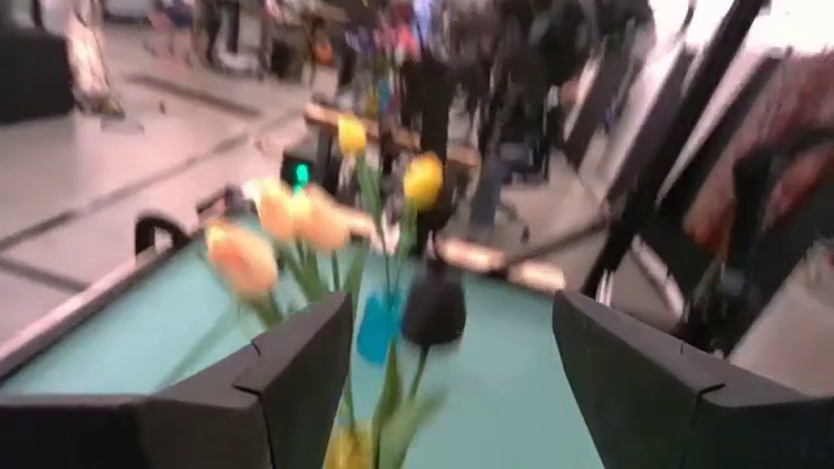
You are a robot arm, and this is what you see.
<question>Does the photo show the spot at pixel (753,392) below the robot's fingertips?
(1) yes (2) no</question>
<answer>(1) yes</answer>
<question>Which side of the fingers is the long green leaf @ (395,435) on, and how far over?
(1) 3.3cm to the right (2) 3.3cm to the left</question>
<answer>(2) 3.3cm to the left</answer>
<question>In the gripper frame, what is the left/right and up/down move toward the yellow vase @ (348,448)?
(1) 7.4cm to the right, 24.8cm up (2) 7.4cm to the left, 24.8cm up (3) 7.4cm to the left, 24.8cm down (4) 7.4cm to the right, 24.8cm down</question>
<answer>(3) 7.4cm to the left, 24.8cm down</answer>
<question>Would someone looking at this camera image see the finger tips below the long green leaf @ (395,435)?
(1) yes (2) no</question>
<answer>(2) no</answer>
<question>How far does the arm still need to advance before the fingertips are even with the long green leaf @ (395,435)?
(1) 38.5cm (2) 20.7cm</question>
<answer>(2) 20.7cm</answer>
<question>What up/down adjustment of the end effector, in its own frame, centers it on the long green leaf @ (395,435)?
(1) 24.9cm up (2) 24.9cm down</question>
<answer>(2) 24.9cm down</answer>
